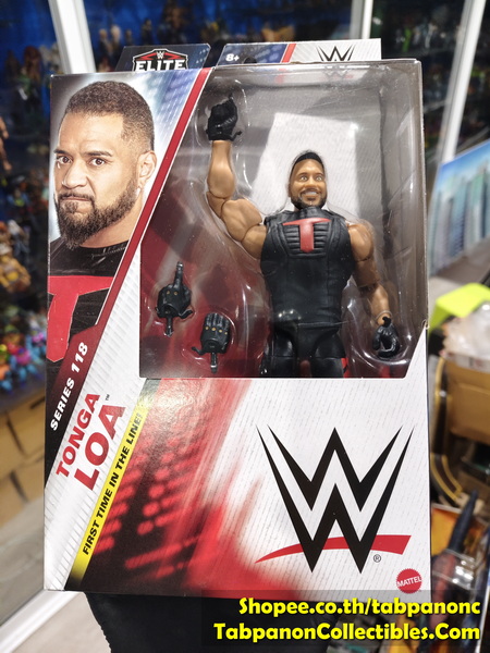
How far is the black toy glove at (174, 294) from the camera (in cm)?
19.5
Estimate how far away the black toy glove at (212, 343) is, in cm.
19.5
